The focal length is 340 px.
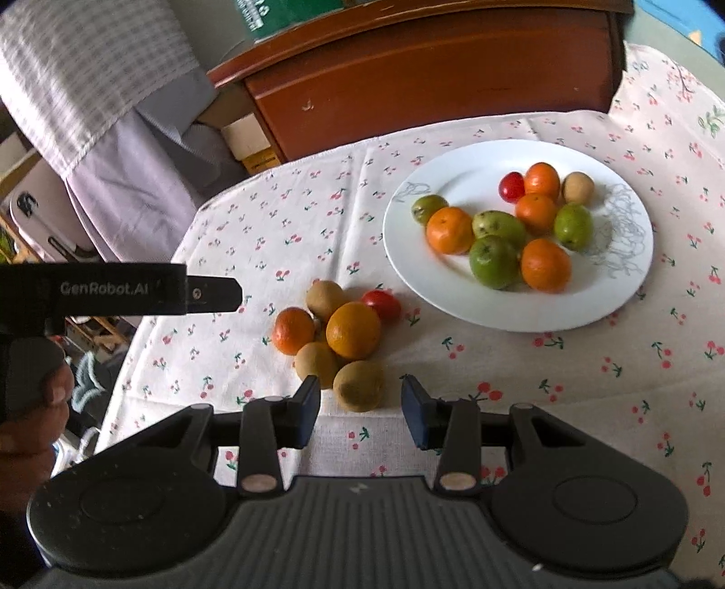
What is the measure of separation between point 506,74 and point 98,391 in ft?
3.057

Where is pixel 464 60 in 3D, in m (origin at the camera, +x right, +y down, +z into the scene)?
(0.110, -0.256, 0.272)

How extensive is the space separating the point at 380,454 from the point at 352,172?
0.937ft

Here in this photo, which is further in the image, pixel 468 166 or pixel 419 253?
pixel 468 166

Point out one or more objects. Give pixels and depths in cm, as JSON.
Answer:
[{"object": "mandarin", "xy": [293, 330], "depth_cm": 20.7}, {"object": "tomato", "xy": [382, 305], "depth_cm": 20.5}, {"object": "white plate", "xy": [453, 163], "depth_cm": 27.3}]

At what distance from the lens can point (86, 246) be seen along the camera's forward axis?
592 millimetres

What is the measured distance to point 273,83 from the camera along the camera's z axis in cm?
31.9

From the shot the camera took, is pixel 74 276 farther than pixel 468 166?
No

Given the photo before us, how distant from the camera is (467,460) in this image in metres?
0.065

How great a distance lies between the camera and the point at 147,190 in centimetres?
49.6

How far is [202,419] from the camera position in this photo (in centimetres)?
7.8

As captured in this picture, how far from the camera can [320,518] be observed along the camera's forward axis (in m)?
0.048

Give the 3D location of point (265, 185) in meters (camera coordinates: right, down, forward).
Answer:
(-0.117, -0.150, 0.397)

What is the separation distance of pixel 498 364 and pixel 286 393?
129mm

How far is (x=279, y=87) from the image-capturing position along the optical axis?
1.059 feet

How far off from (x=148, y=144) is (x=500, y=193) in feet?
1.766

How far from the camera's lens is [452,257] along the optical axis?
218mm

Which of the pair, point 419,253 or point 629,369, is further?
point 419,253
